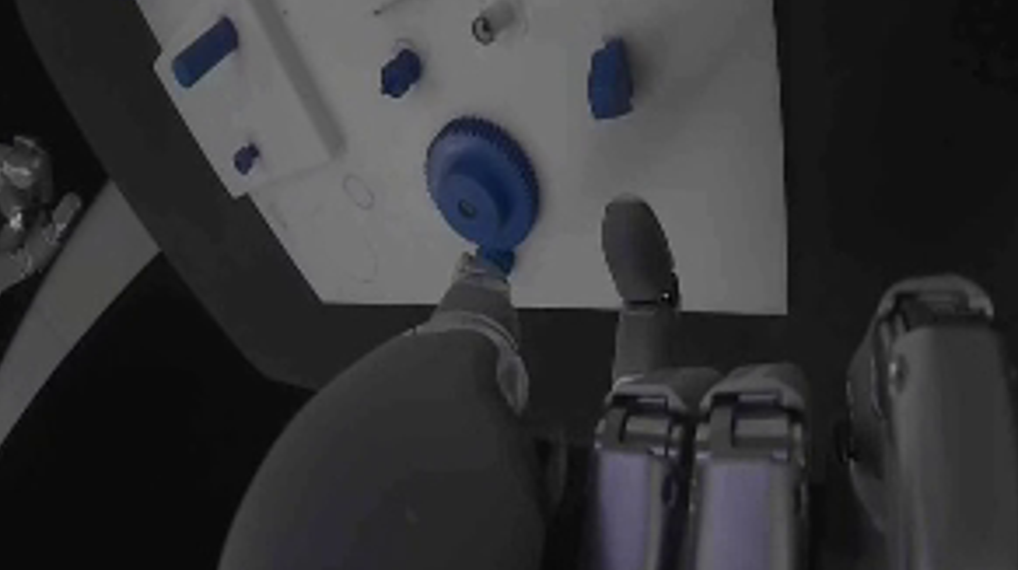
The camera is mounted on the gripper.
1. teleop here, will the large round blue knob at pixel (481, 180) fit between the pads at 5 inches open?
Yes.
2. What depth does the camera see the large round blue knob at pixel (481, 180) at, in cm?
21.5
